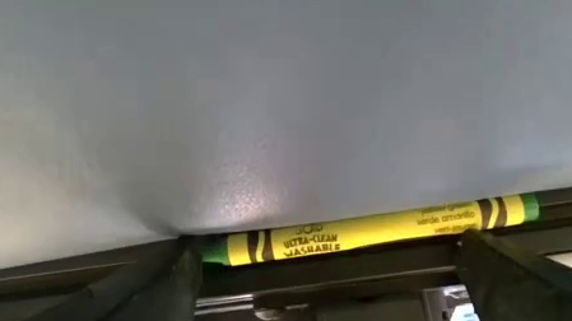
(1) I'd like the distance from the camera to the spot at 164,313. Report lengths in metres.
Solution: Seen from the camera, the spot at 164,313 lies at a depth of 0.083 metres.
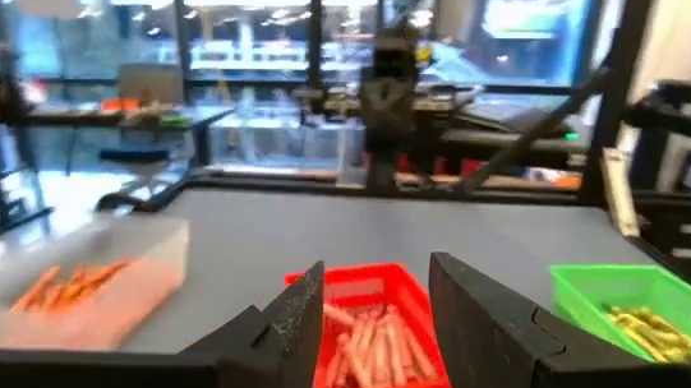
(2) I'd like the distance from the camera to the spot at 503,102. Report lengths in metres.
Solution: Seen from the camera, the spot at 503,102 lies at a depth of 1.347 metres.
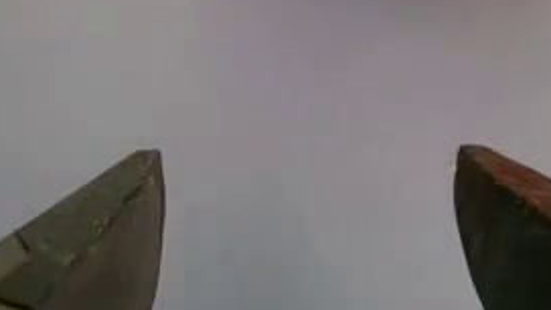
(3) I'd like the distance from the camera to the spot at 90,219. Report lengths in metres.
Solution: Seen from the camera, the spot at 90,219 lies at a depth of 0.080 metres.
